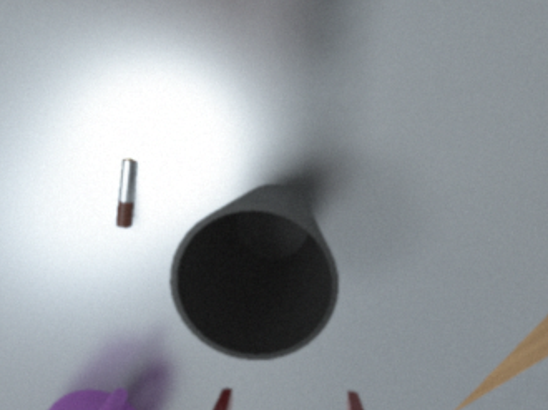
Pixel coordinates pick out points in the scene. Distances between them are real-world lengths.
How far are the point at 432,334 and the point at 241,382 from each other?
0.14m

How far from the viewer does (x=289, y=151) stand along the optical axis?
1.000ft

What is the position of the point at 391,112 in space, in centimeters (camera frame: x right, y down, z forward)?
(7.3, -5.7, 29.4)

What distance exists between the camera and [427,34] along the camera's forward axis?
283 mm

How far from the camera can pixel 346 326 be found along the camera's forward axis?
32.9 centimetres

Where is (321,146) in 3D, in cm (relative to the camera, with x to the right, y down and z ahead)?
(3.0, -3.6, 30.3)

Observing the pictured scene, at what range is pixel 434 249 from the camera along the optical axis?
31.1cm

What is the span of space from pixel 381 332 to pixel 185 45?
226mm

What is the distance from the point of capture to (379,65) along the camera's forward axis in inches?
11.38

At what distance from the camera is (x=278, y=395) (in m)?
0.34

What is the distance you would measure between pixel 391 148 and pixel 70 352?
0.27 metres

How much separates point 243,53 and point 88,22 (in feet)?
0.30

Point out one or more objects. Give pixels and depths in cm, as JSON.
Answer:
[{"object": "battery", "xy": [127, 193], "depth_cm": 30.8}, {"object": "cup", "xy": [256, 276], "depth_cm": 29.1}]

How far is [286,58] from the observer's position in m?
0.29

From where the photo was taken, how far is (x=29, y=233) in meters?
0.33
